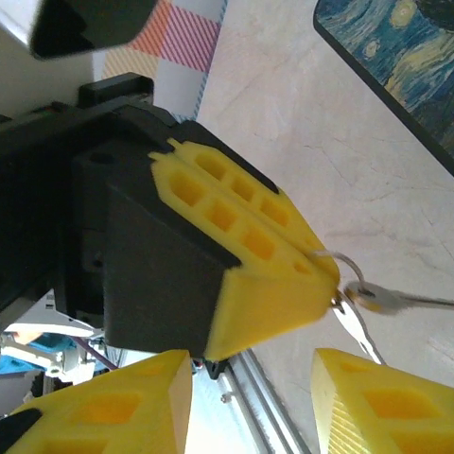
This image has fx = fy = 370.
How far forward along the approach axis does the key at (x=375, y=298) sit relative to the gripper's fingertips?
1.8 cm ahead.
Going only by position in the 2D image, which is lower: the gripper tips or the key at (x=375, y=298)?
In the 2D image, the gripper tips appear lower than the key at (x=375, y=298).
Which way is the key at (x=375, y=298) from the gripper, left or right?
Right, I think.
